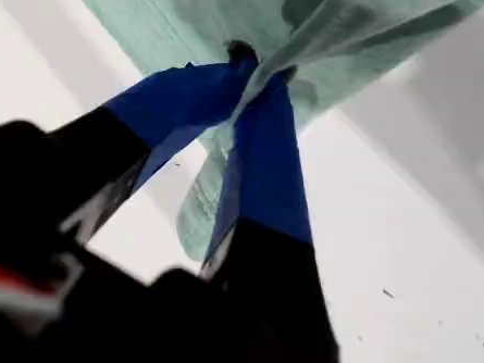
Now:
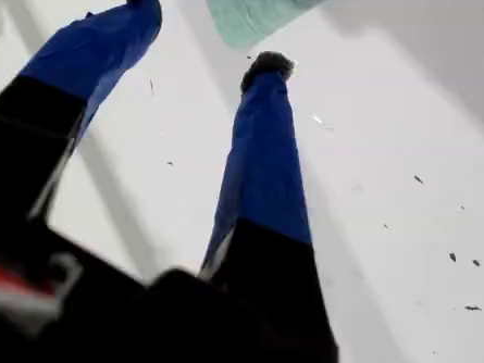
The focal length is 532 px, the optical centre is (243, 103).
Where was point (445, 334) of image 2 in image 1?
out of view
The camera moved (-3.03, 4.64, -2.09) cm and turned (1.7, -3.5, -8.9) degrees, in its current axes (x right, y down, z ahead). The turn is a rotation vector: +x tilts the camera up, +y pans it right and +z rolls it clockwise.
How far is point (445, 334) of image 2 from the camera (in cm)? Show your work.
Match in image 1: out of view, so can't triangulate
Depth by eye ≈ 24.1 cm
